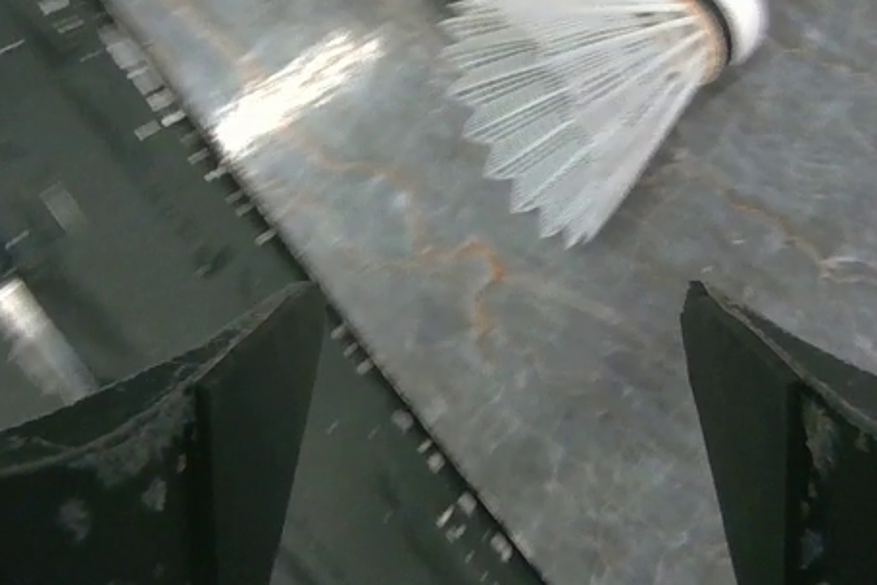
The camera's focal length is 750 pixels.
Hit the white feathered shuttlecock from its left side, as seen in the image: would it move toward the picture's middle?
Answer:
no
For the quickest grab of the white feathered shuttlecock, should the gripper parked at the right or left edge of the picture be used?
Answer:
right
